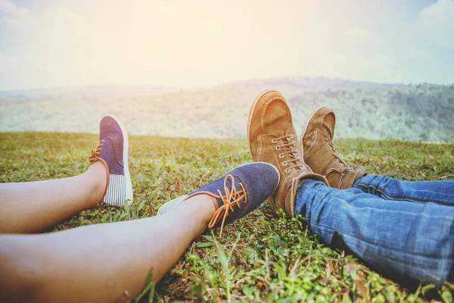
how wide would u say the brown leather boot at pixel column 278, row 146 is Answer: 4.3 inches
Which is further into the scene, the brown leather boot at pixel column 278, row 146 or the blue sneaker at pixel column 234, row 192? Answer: the brown leather boot
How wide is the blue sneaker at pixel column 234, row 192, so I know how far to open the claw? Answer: 3.2 inches
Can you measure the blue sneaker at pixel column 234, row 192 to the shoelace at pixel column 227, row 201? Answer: 1.2 inches
